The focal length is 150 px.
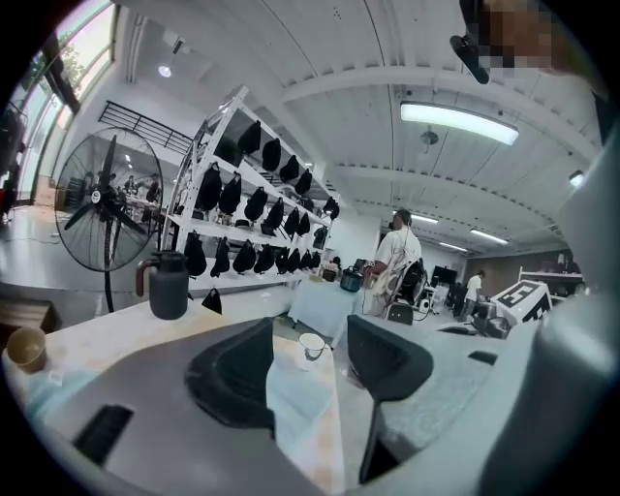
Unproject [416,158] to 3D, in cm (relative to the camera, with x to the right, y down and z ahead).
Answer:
(175.1, -146.6, 192.8)

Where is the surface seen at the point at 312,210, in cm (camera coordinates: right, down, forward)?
(1.4, -50.7, 207.8)

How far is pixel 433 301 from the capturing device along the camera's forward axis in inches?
142.18

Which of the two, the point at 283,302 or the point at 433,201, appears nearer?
the point at 283,302

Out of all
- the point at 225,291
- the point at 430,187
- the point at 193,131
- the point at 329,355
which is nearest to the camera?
the point at 329,355

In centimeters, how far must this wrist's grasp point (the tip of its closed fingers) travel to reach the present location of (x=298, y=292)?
166.7

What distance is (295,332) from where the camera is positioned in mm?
1549

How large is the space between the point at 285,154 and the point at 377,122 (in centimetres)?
146.6

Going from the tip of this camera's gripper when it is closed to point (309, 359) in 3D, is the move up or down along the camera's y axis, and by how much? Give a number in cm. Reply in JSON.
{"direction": "down", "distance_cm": 25.9}

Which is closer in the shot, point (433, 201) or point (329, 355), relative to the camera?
point (329, 355)

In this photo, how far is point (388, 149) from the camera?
2016 mm

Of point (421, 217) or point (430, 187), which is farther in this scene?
point (421, 217)

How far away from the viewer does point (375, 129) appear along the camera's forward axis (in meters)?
1.70

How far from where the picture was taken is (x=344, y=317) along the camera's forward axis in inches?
56.15

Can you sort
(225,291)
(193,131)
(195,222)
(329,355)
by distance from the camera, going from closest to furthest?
(329,355)
(195,222)
(225,291)
(193,131)

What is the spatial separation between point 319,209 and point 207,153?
1696 mm

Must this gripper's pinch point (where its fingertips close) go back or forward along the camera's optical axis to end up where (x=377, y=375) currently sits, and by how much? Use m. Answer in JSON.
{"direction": "back", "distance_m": 0.055}

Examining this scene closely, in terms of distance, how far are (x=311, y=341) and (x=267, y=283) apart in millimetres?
1103

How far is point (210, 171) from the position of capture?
0.67 m

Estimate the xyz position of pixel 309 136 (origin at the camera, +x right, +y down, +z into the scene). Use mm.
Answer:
(-31, -1760, 2026)

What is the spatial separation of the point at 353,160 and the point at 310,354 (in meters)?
3.23

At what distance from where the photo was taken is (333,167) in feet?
9.63

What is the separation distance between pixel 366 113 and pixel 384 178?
4.816 feet

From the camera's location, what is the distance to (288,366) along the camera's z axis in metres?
0.35

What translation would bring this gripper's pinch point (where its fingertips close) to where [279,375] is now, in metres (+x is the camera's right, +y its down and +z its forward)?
(-0.095, 0.299, 0.206)

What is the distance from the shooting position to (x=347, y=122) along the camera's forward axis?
1742mm

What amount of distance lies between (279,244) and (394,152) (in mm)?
2392
